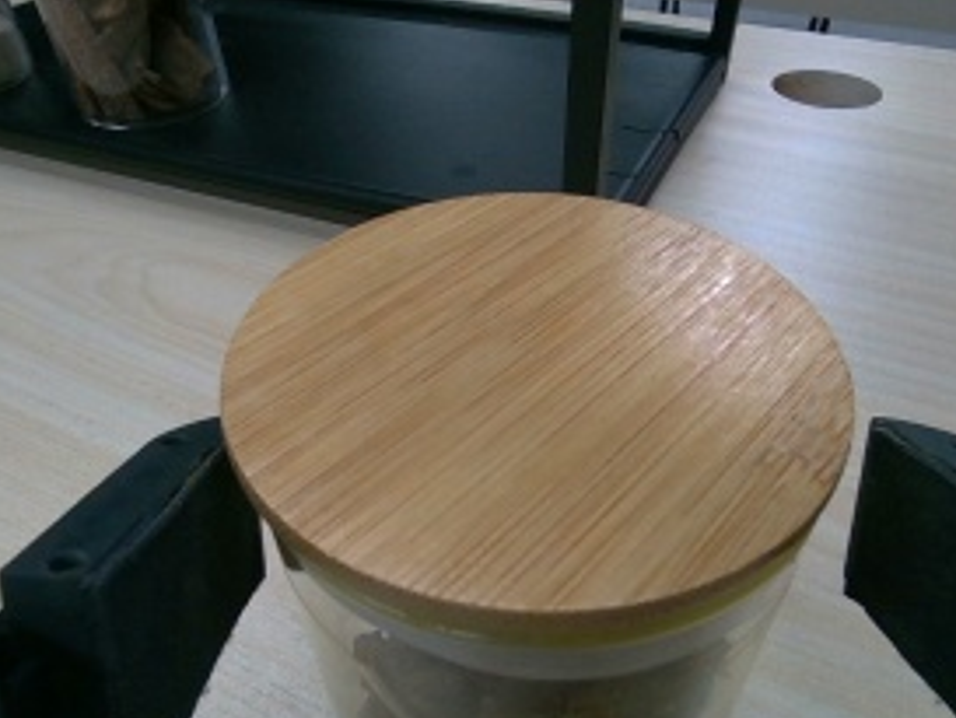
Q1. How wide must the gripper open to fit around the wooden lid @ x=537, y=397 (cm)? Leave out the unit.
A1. 5.6

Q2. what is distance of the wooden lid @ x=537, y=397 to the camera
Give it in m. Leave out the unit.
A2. 0.078

